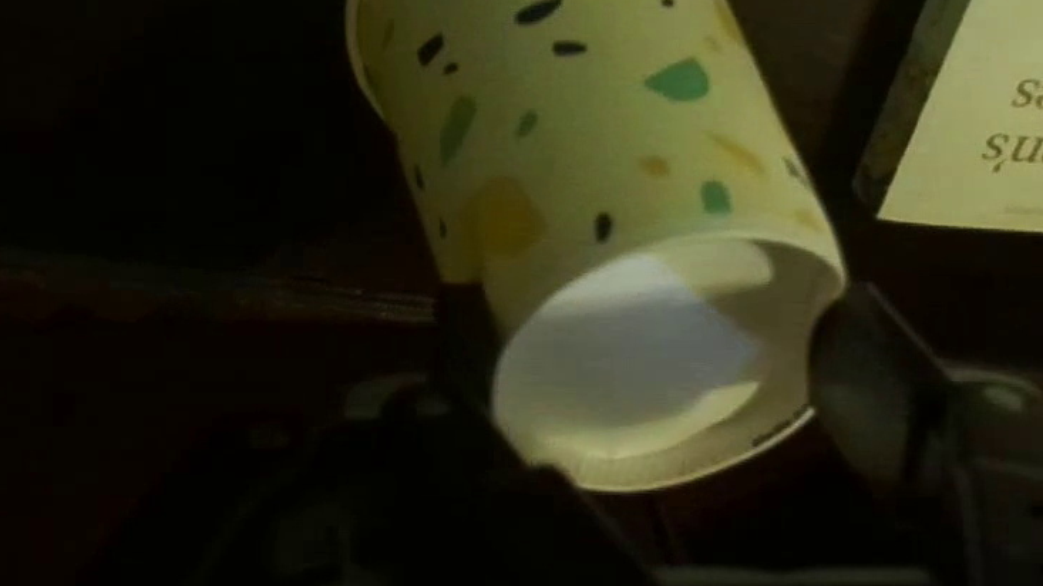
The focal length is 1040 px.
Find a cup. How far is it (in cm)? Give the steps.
Pixel: (548, 49)
Edge pixels: (422, 221), (762, 84)
Span in pixels = √((762 - 422)² + (221 - 84)²) = 367 px
Physical span ≈ 6.2 cm
Depth = focal length × physical span / span in pixels = 1040 × 6.2 / 367 = 17.6 cm
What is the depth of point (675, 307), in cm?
16.1
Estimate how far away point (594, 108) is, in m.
0.163
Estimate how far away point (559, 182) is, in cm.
15.7
